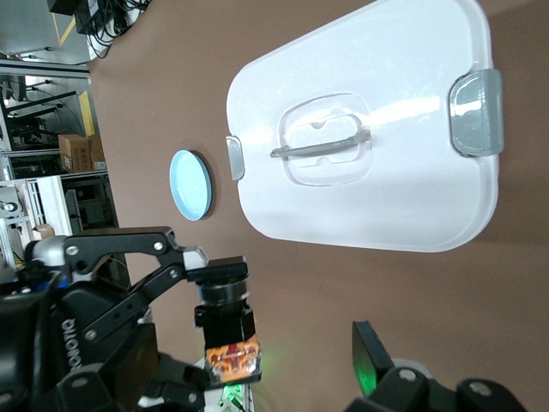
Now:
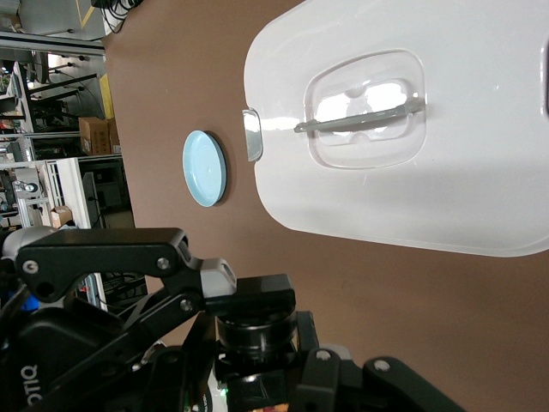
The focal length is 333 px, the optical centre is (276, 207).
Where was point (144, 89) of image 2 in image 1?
[130, 111]
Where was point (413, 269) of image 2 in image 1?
[378, 268]
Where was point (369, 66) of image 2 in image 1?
[328, 104]
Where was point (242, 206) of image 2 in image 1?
[227, 219]
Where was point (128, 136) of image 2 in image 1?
[114, 154]
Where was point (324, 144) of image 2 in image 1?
[296, 166]
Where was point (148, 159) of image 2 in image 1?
[135, 176]
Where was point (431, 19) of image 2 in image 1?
[370, 72]
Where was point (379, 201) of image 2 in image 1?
[341, 211]
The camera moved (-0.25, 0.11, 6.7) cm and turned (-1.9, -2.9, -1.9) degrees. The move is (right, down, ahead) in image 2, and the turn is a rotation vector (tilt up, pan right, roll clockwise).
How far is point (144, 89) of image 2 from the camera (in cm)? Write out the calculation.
Match in image 1: (130, 111)
Lens distortion: small
With the camera's turn undone = (130, 111) rotated by (1.9, 2.9, 1.9) degrees = (152, 97)
Shift in x = 152 - 144 = 8 px, too small to triangulate
Depth by eye ~ 101.8 cm
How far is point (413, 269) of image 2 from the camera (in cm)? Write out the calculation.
Match in image 1: (378, 268)
Lens distortion: small
With the camera's turn undone = (378, 268) rotated by (1.9, 2.9, 1.9) degrees = (394, 261)
Shift in x = 394 - 413 = -19 px
Pixels from centre = 394 - 276 = 118 px
Depth = (focal length * move right - pixels from centre * move ahead) / shift = (333 * (-0.25) - 118 * 6.7) / (-19) = (-83.25 - 790.6) / (-19) = -873.85 / (-19) = 46.0 cm
